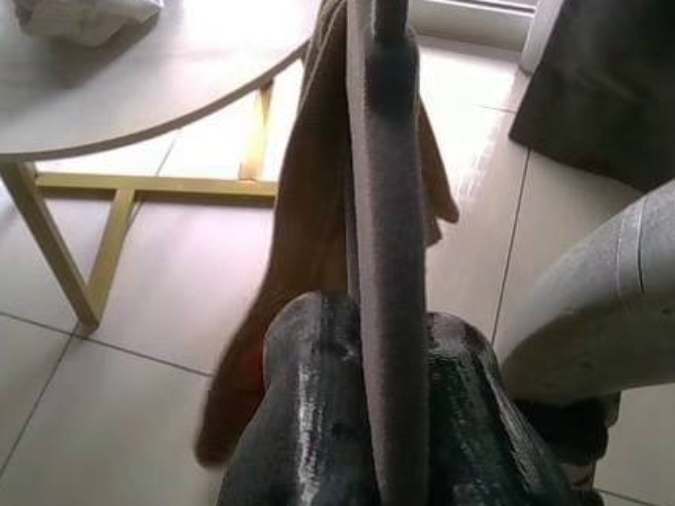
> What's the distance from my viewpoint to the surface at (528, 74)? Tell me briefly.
Relative to the camera, the surface at (528, 74) sits at a depth of 109.2 cm.
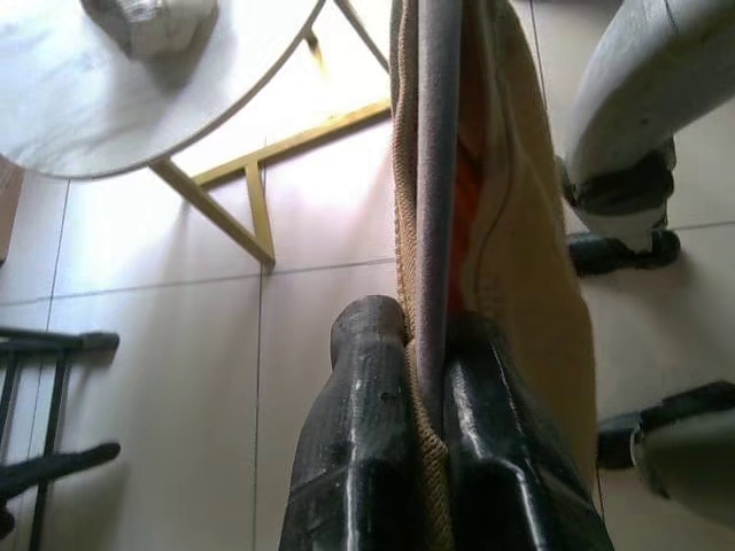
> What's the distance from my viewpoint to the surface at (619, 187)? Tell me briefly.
Relative to the camera, the surface at (619, 187) sits at a depth of 40.2 cm.
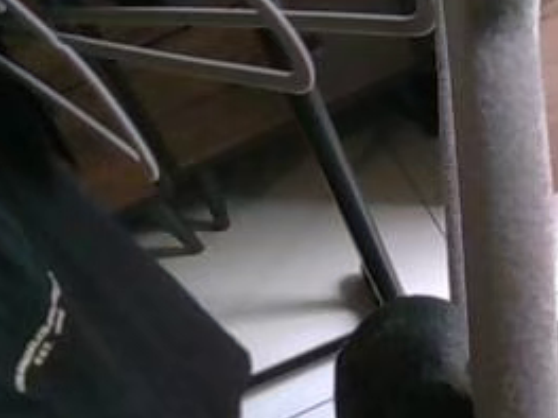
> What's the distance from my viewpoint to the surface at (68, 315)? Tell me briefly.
Relative to the camera, the surface at (68, 315) sits at a depth of 65.9 cm.
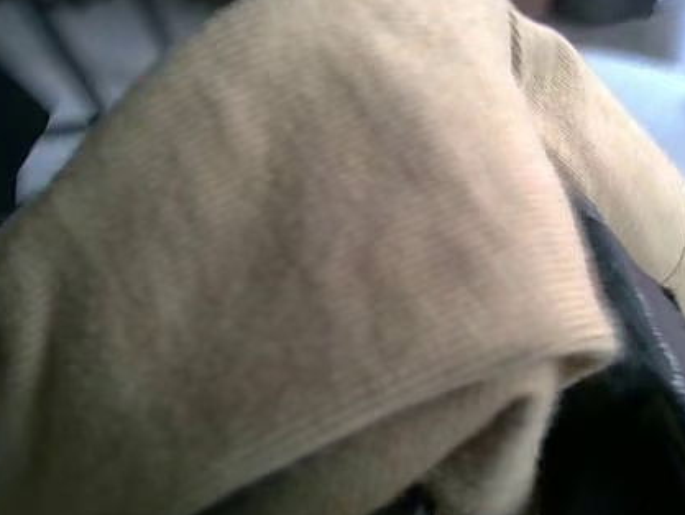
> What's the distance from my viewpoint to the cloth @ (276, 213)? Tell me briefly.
Relative to the camera, the cloth @ (276, 213) sits at a depth of 5.8 cm.
